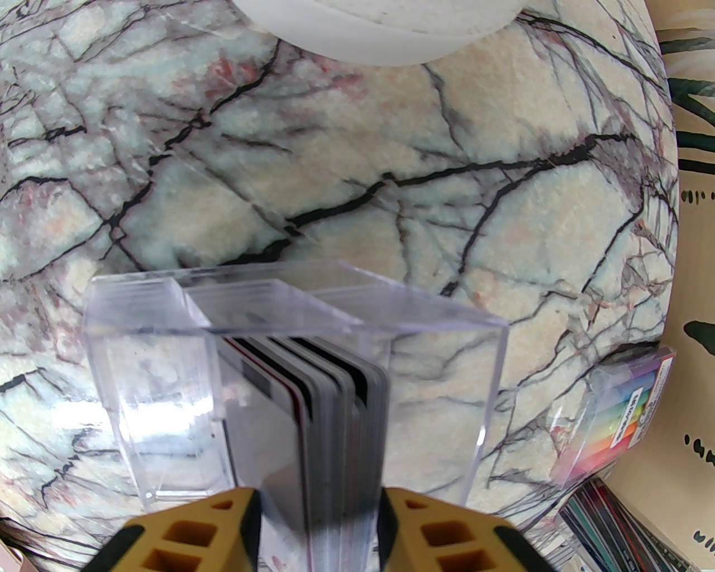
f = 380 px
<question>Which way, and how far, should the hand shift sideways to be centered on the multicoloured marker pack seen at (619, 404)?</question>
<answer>205 millimeters right</answer>
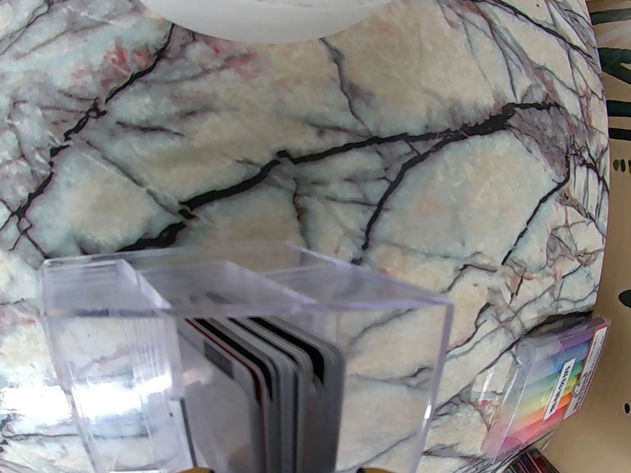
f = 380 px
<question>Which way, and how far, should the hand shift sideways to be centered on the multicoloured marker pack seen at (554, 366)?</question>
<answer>180 millimeters right</answer>
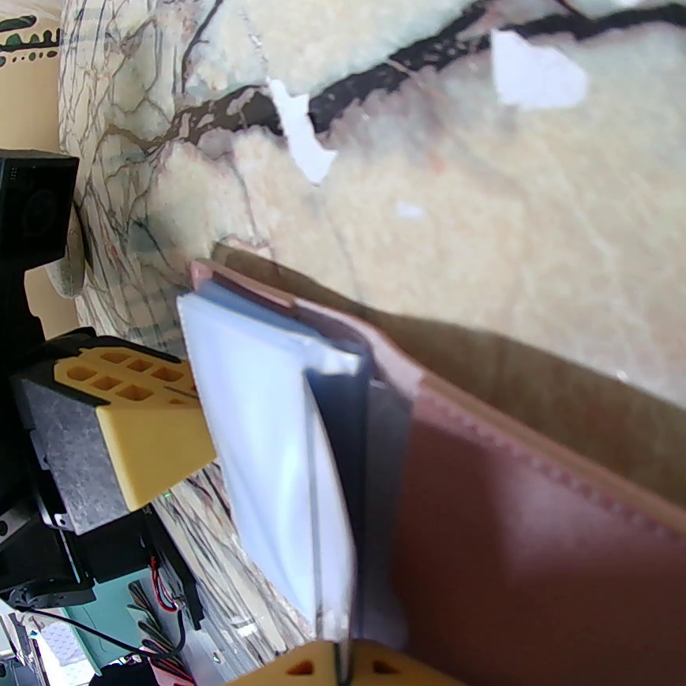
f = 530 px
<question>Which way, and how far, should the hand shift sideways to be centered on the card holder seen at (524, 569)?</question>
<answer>24 millimeters right</answer>
